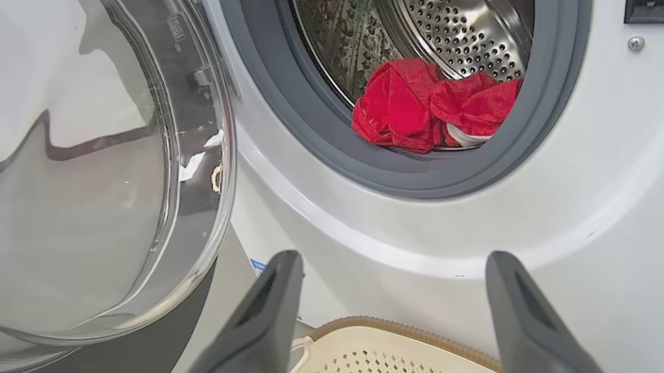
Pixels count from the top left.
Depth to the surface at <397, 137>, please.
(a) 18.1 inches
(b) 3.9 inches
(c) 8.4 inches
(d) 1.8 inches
(a) 18.1 inches
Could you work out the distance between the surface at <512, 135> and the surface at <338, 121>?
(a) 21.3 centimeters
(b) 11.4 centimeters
(a) 21.3 centimeters
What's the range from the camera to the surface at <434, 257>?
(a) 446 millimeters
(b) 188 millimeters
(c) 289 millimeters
(a) 446 millimeters
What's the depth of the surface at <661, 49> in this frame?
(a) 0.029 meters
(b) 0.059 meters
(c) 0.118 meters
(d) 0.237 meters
(d) 0.237 meters
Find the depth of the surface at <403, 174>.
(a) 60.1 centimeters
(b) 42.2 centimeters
(b) 42.2 centimeters
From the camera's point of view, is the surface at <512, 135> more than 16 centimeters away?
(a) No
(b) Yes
(b) Yes
